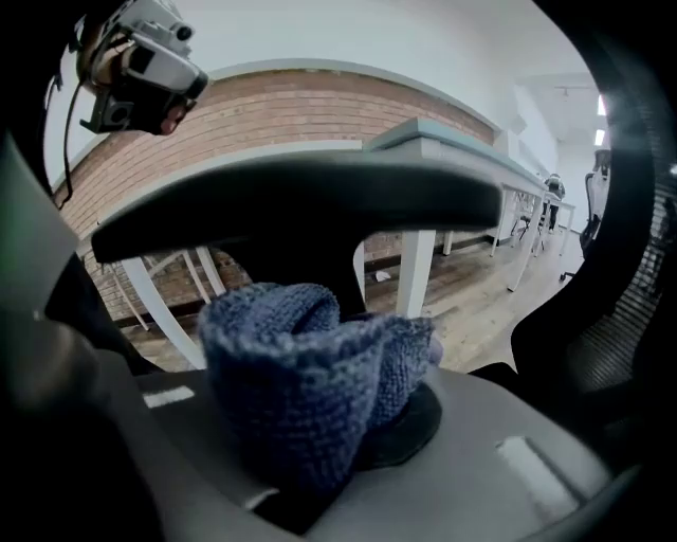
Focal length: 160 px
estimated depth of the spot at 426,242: 310 millimeters
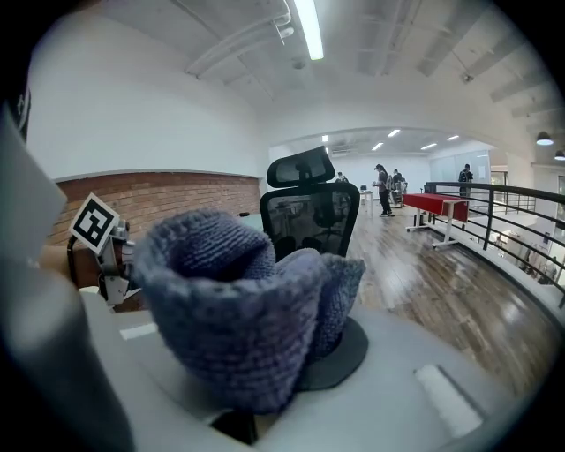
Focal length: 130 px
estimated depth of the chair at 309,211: 614 millimeters
